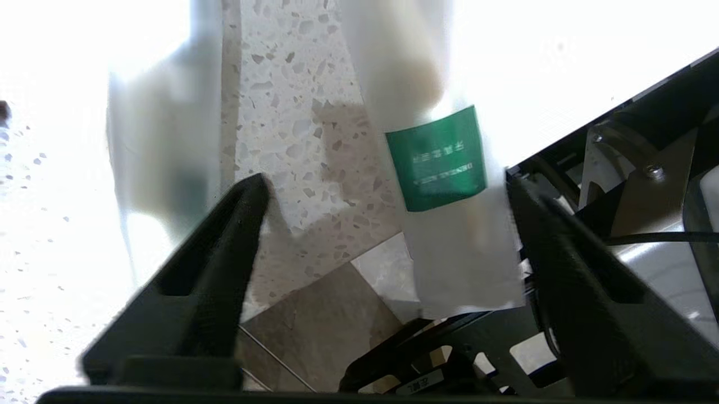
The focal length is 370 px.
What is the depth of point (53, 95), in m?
0.111
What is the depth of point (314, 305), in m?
0.863
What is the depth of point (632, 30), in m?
0.109
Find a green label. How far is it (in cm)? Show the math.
Pixel: (438, 163)
Edge pixels: (396, 173), (482, 148)
Size in the image = √((482 − 396)² + (173 − 148)²) = 90 px
True size ≈ 2.8 cm
Distance from the camera = focal length × true size / size in the image = 370 × 2.8 / 90 = 11.5 cm
